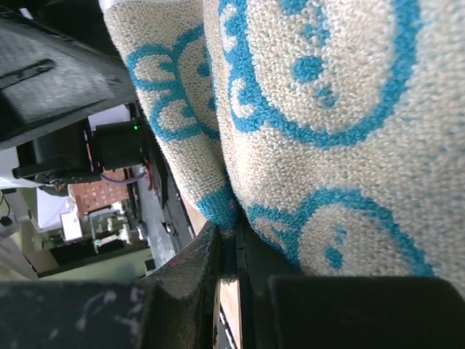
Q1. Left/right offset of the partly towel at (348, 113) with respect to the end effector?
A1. right 26 millimeters

